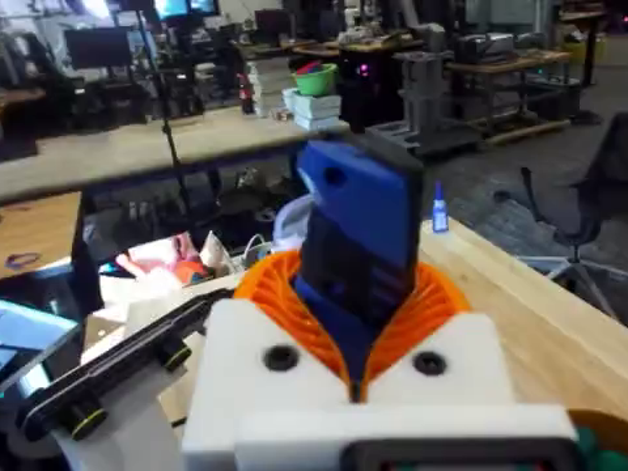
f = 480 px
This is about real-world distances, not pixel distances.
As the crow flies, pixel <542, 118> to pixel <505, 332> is 4.80 m.
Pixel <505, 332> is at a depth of 0.71 m.
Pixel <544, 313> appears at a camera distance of 0.74 m.
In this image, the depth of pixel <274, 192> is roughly 3.14 m.
